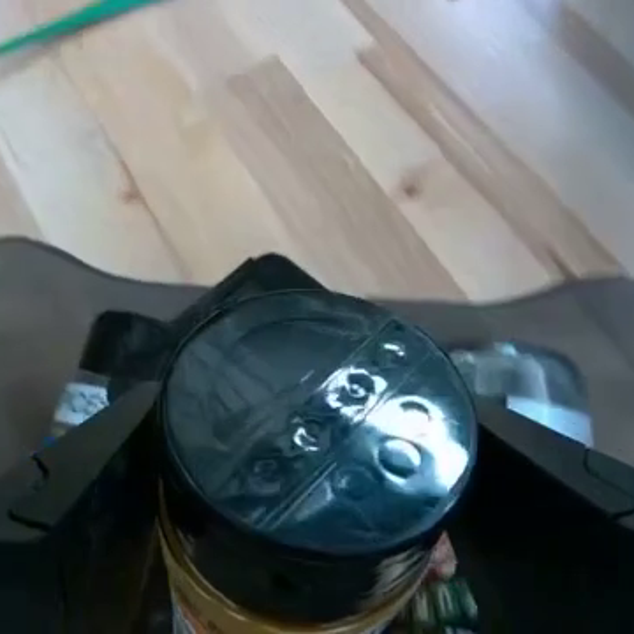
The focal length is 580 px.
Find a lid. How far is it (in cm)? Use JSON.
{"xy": [319, 414], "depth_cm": 8.1}
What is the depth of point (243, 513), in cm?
7.1
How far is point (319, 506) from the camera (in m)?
0.072
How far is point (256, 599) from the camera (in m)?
0.080
